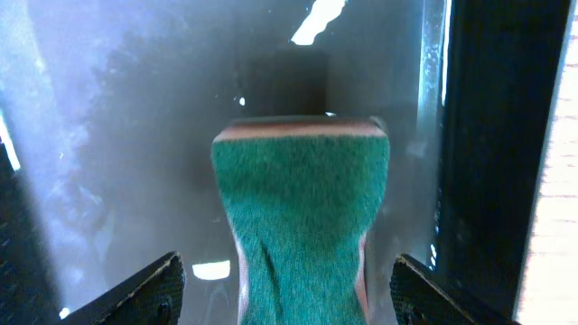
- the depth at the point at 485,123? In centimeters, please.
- 9.4cm or so.
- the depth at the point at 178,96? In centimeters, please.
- 11.1cm or so.
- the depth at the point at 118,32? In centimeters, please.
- 10.5cm or so.
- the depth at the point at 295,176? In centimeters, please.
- 8.9cm or so.
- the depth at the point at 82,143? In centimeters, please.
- 11.6cm or so.
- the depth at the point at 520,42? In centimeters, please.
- 7.9cm or so.
